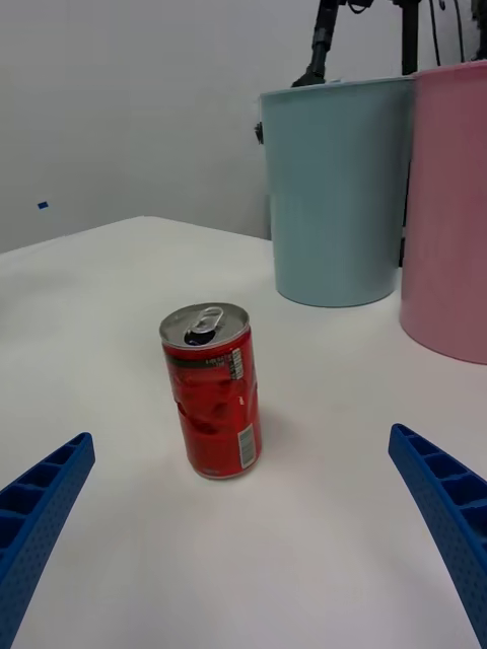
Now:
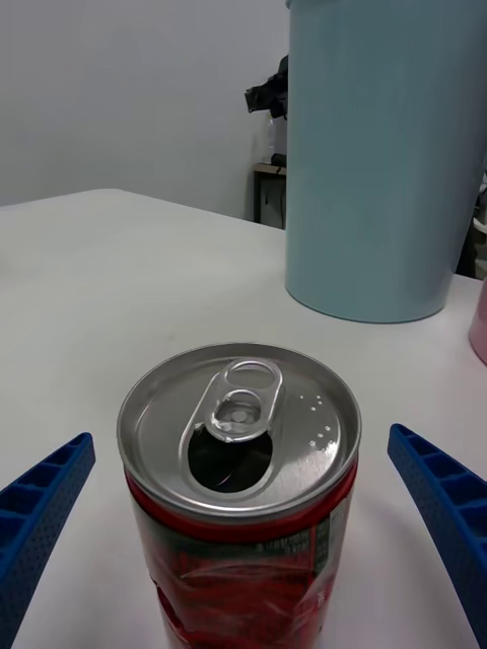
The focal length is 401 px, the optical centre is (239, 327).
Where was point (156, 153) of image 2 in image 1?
[181, 185]
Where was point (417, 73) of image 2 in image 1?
[333, 145]
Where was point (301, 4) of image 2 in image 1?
[261, 105]
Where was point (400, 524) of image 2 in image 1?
[319, 412]
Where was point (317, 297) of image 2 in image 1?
[293, 293]
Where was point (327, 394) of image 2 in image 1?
[240, 317]
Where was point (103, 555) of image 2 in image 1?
[154, 431]
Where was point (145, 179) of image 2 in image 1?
[172, 209]
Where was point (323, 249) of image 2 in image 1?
[293, 259]
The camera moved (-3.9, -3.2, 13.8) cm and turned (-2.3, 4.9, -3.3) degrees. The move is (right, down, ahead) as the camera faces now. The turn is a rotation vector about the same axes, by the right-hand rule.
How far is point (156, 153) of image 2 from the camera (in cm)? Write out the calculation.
Match in image 1: (181, 185)
Lens distortion: small
Without the rotation = (181, 185) rotated by (2.3, -4.9, 3.3) degrees = (153, 160)
Disparity in y = 160 - 153 = 7 px, too small to triangulate
Depth by eye ~ 144.6 cm
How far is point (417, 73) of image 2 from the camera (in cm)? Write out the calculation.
Match in image 1: (333, 145)
Lens distortion: too large to triangulate
Depth by eye ~ 23.2 cm
